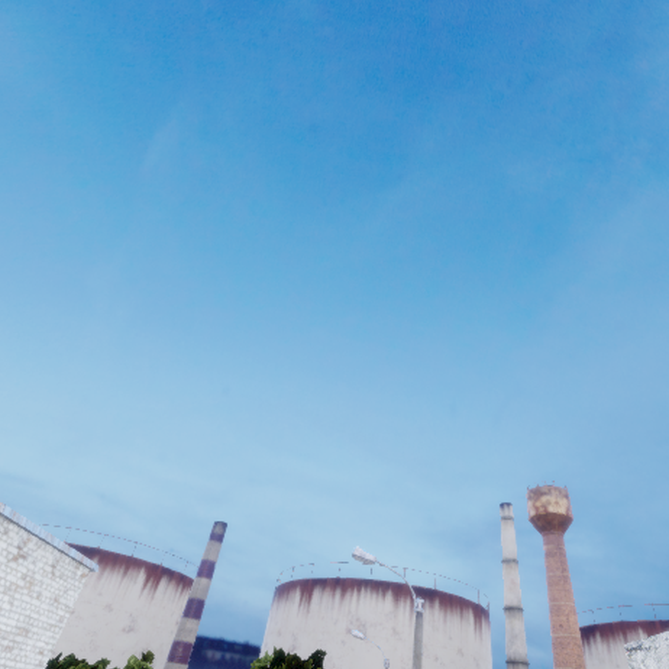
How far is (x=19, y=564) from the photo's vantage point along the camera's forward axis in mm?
22728

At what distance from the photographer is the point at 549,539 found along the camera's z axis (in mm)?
74170

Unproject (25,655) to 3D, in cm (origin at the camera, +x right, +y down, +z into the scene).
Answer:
(-1482, 1580, 2355)

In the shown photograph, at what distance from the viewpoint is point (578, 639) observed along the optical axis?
64.0 meters

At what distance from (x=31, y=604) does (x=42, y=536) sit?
136 inches

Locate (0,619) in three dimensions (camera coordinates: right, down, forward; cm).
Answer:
(-1474, 1293, 2189)

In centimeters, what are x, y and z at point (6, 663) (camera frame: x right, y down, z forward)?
(-1494, 1540, 2242)

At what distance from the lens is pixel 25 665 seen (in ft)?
77.5

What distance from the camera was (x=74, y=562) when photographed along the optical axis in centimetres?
2665

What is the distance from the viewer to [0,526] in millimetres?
21486

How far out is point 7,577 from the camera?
2211 cm

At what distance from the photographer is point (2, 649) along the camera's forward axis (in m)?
22.1

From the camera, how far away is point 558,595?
68.1 m
